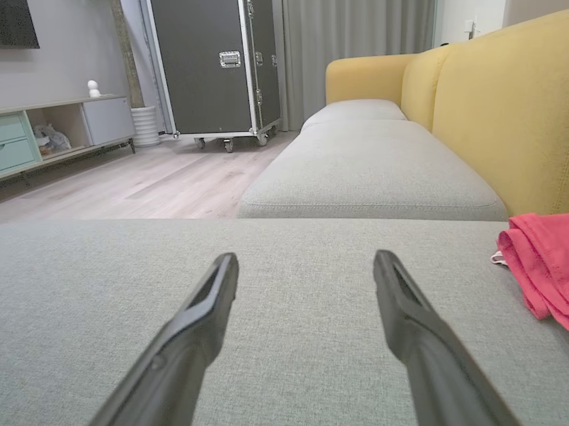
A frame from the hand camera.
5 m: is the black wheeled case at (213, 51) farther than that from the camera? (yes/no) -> no
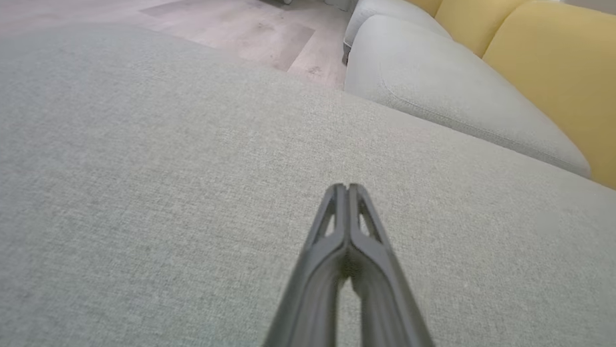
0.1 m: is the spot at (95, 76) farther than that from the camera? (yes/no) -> yes
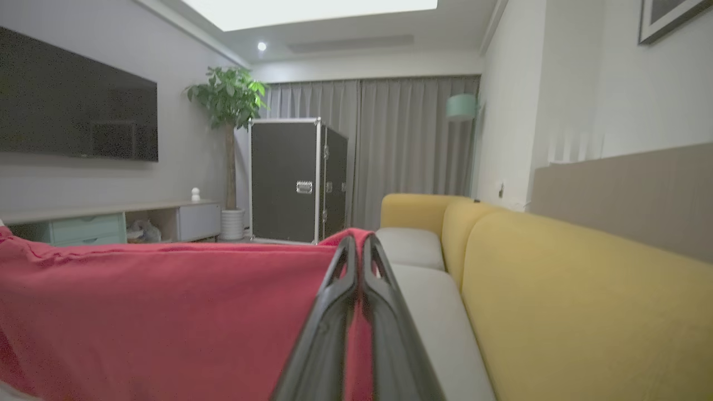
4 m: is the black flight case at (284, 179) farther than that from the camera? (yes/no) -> no
